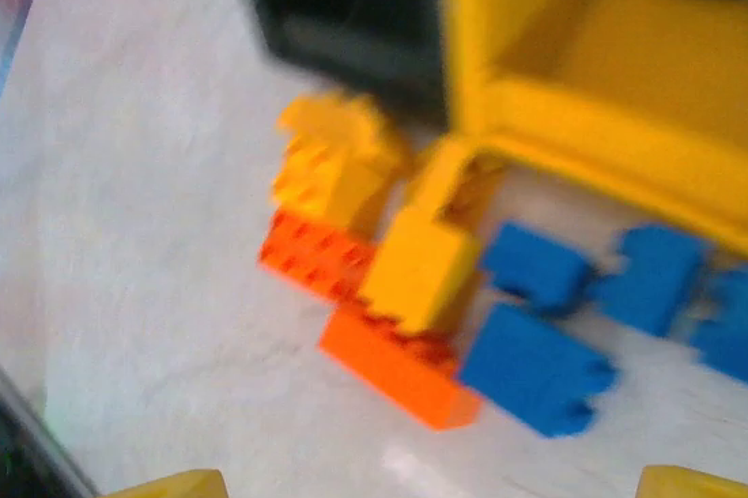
**From the camera's view, which side of the blue brick near 541,374 faces away from the orange brick near 415,370, right or left, so a sideways reach there won't hit the orange brick near 415,370?**
right

**From the viewpoint of someone standing in front of the camera but facing away from the lens, on which side, left or right, does the orange brick near 415,370 sit relative to the blue brick near 541,374?**
left

